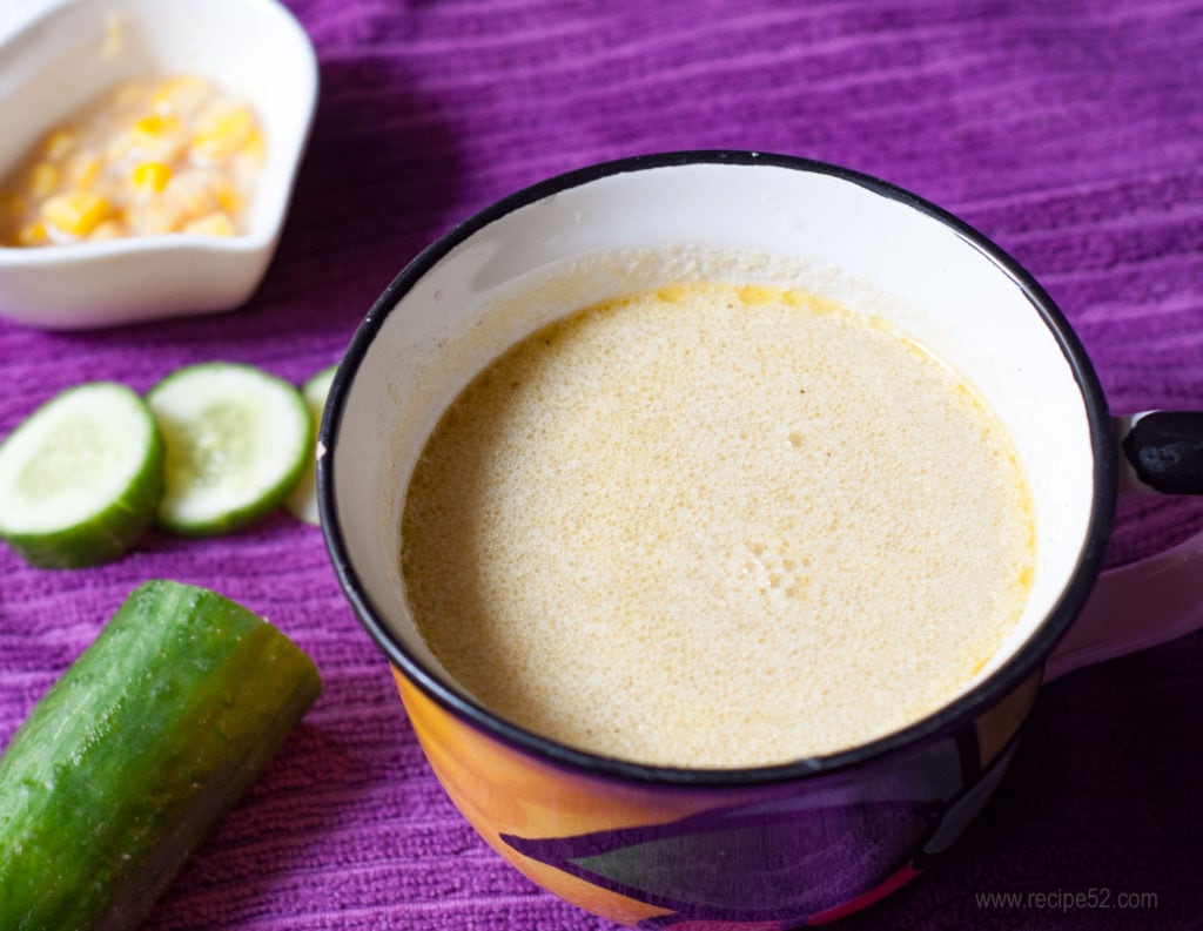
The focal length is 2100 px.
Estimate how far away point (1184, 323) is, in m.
0.442
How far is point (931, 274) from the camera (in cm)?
35.5
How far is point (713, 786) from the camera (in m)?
0.285
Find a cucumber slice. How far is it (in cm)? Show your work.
Pixel: (228, 445)
Edges: (203, 535), (247, 365)
Apparent size = √((247 - 203)² + (535 - 365)²) = 176 px
Physical size ≈ 3.6 cm
Distance from the camera = focal length · physical size / apparent size = 2100 · 3.6 / 176 = 43.0 cm
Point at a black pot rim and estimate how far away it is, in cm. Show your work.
Pixel: (787, 769)
Edges: (317, 469), (1106, 523)
Apparent size = √((1106 - 317)² + (523 - 469)²) = 791 px
Physical size ≈ 11.3 cm
Distance from the camera = focal length · physical size / apparent size = 2100 · 11.3 / 791 = 30.0 cm
